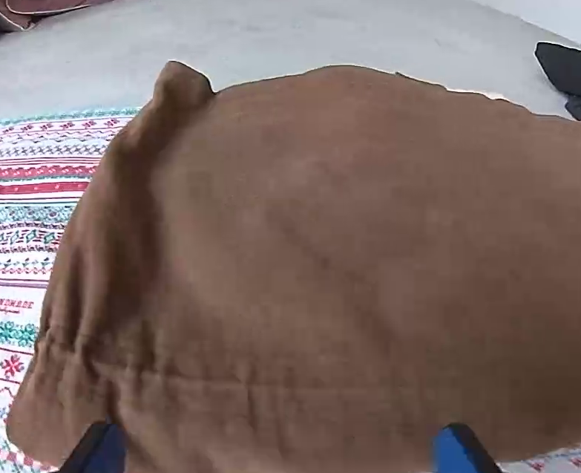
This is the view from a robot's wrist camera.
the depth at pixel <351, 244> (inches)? roughly 10.0 inches
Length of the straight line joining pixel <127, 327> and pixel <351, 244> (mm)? roughly 128 millimetres
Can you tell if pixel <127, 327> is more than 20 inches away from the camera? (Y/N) N
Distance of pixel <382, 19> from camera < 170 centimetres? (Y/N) Y
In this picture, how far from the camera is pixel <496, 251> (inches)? roughly 10.0 inches
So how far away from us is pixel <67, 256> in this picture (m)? roughly 0.236 metres
